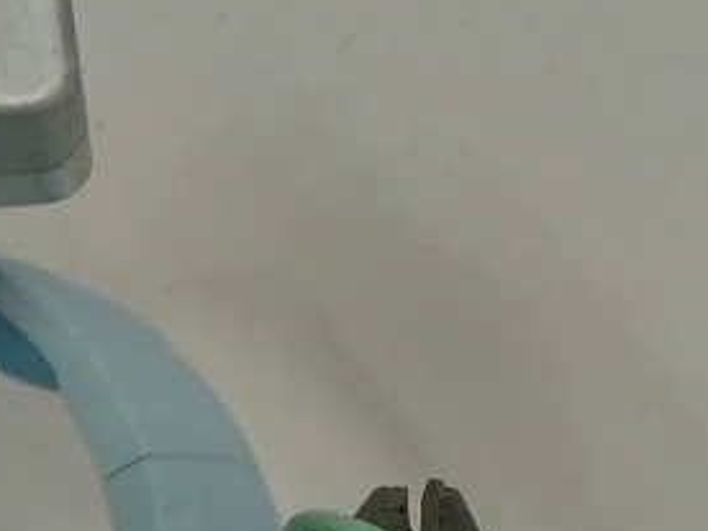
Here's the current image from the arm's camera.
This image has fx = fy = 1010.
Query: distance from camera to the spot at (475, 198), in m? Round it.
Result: 0.47
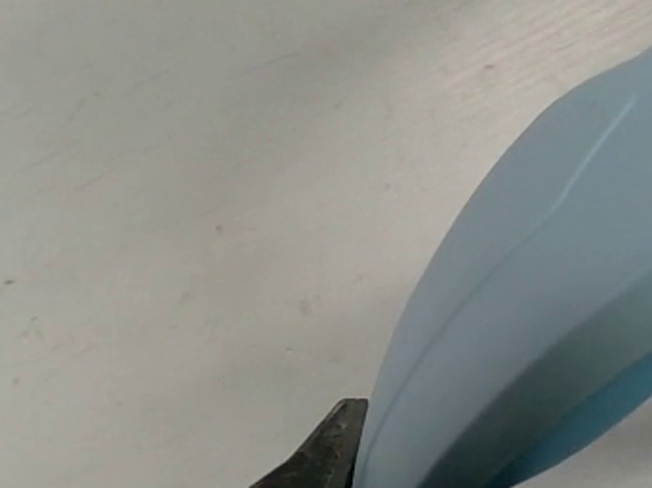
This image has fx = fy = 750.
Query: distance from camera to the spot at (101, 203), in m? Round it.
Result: 0.32
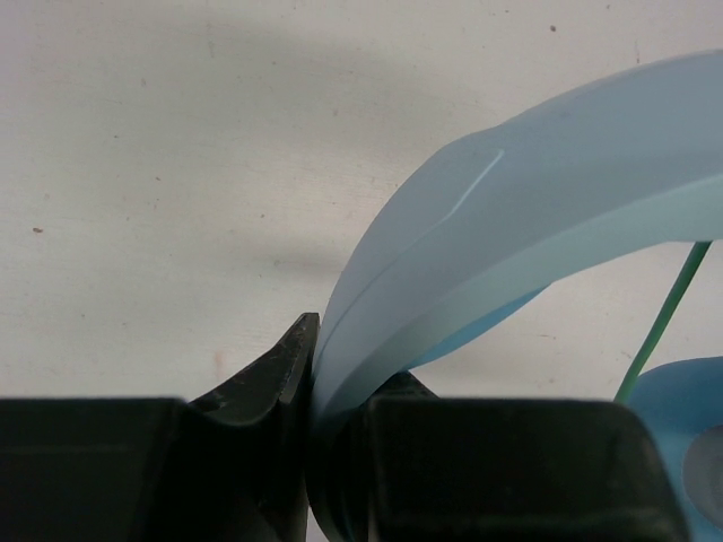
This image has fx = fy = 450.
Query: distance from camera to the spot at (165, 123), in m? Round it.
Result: 0.38
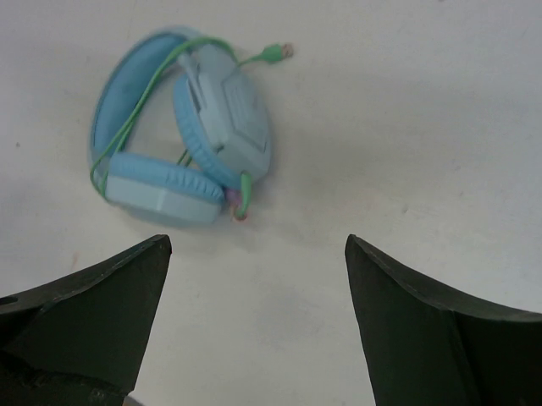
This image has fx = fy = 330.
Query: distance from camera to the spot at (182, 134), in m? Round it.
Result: 0.27
